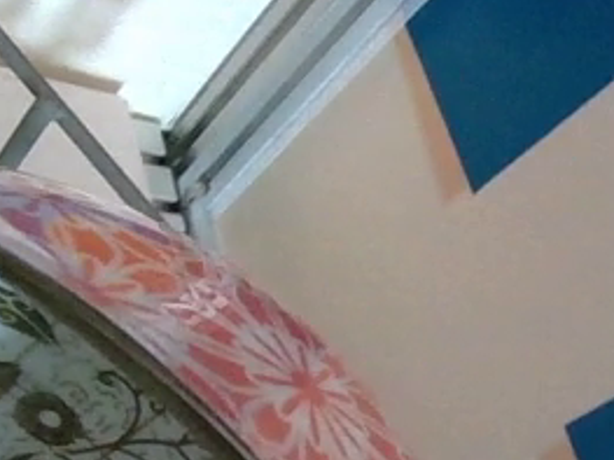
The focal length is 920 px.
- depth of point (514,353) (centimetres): 36.8
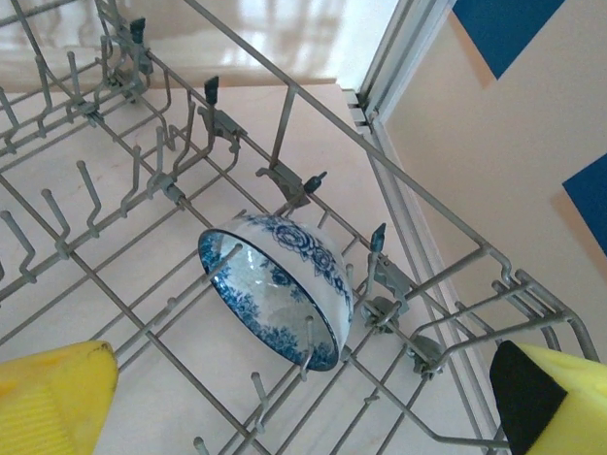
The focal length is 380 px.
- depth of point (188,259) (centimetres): 30.8
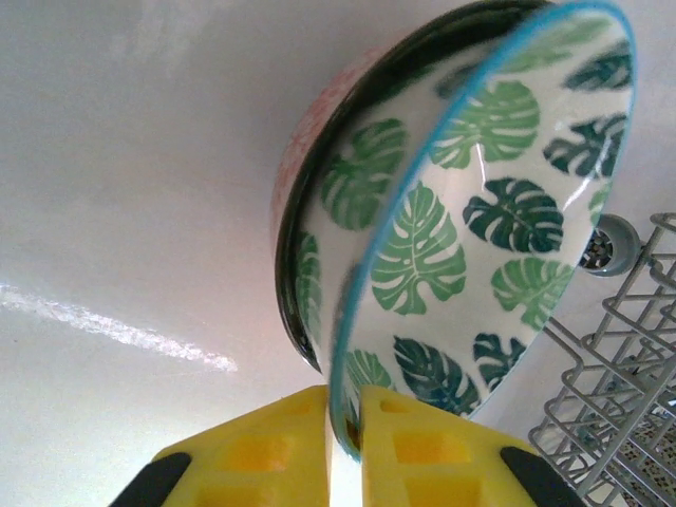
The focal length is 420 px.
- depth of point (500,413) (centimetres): 32.9
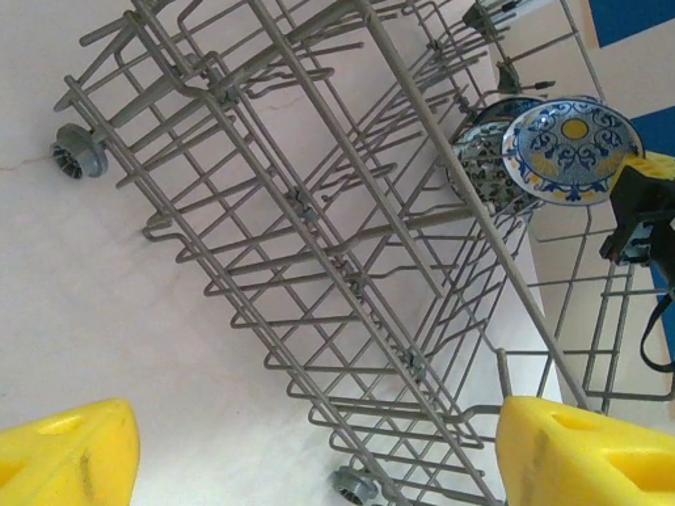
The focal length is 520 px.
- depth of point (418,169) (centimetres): 54.8
